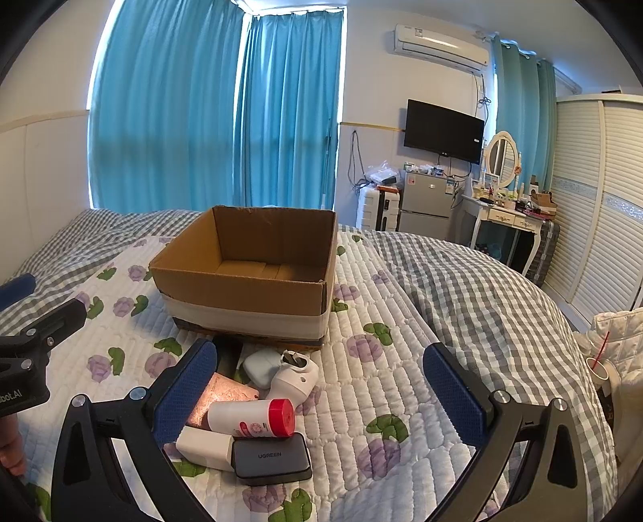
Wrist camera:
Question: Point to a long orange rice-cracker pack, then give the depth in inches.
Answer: This image doesn't seem to have a long orange rice-cracker pack in it.

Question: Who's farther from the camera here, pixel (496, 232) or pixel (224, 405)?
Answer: pixel (496, 232)

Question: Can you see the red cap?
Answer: yes

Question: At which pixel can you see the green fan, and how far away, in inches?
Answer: I don't see a green fan.

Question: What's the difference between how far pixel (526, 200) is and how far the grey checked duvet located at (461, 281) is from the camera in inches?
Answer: 47.5in

